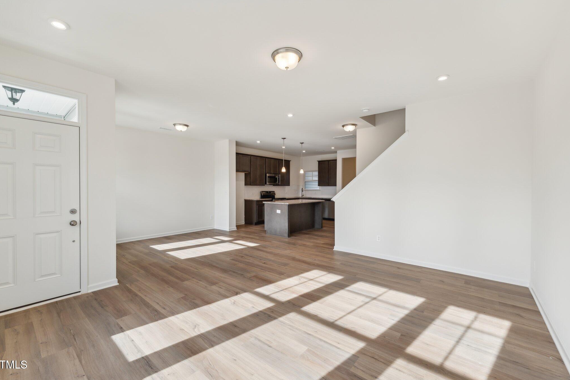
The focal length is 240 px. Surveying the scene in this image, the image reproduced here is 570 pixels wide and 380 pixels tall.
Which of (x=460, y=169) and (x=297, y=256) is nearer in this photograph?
(x=460, y=169)

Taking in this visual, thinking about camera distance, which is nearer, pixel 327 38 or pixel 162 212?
pixel 327 38

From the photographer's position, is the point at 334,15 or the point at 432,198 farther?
the point at 432,198

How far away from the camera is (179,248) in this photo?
5232 mm

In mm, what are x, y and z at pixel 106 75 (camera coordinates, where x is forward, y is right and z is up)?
(3142, -2305, 1480)

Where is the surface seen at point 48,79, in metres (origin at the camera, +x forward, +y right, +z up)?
(2.78, -2.70, 1.26)

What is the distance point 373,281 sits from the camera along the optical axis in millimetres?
3408

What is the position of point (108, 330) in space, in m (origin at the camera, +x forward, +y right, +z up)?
(2.26, -1.64, -1.30)

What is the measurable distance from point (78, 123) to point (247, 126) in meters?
3.25

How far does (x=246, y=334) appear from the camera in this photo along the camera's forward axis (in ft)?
7.13

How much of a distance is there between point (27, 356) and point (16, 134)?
7.21 ft

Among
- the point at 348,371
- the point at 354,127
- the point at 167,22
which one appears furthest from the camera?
the point at 354,127

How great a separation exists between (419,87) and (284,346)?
12.0ft

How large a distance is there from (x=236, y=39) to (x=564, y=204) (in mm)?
3175

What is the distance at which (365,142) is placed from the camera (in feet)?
19.2

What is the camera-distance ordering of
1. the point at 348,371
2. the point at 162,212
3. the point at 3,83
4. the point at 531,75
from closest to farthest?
the point at 348,371 → the point at 3,83 → the point at 531,75 → the point at 162,212

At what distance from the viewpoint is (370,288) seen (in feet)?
10.4

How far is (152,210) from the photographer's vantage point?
6.36 metres

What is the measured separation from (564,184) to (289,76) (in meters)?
2.89

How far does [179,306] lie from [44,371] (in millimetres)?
1110

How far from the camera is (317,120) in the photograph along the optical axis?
17.1 ft

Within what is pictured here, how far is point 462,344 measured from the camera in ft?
6.69

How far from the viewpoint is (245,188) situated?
29.3 feet
